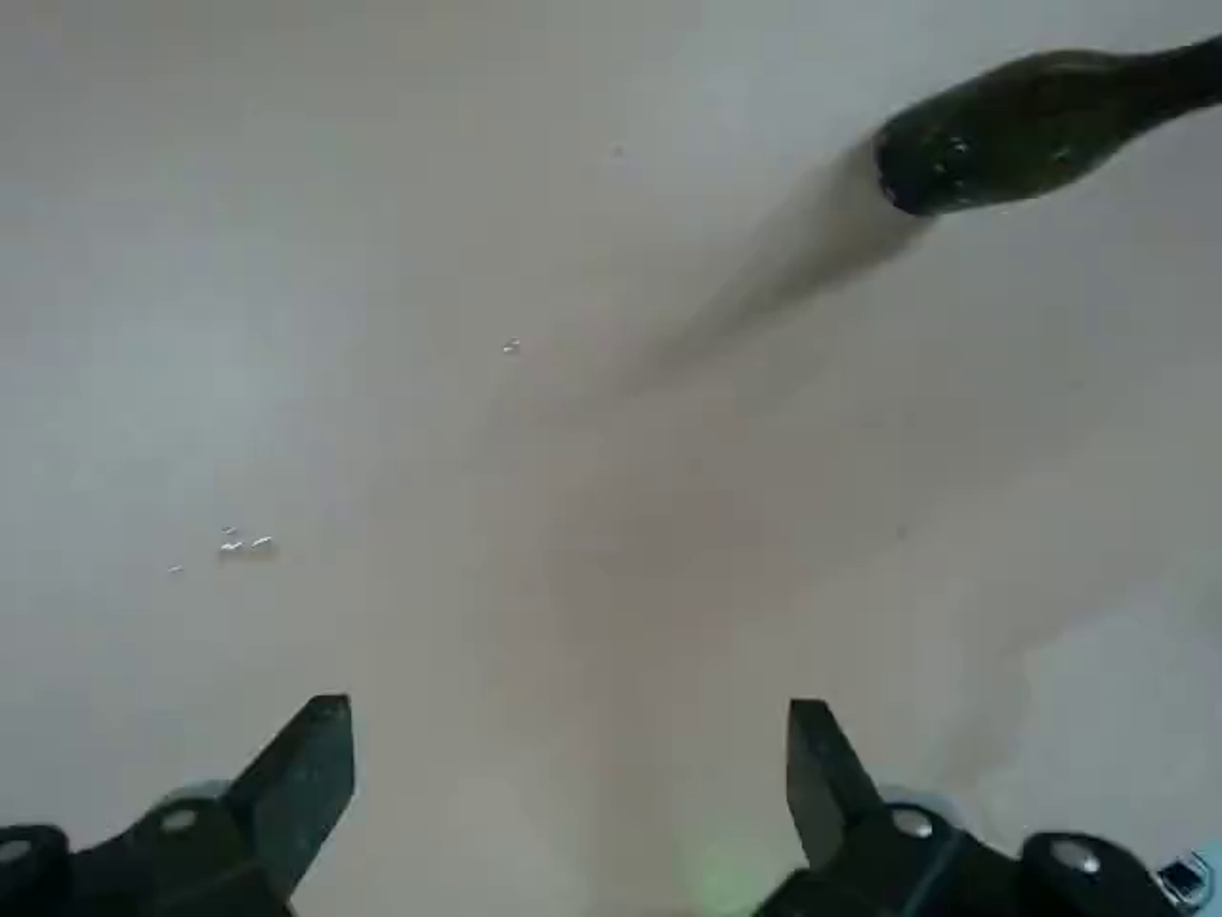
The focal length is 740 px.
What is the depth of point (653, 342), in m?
0.578
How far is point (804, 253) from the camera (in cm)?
58.3
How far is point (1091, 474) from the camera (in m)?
0.671
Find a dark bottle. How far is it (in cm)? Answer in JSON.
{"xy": [1024, 128], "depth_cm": 43.8}
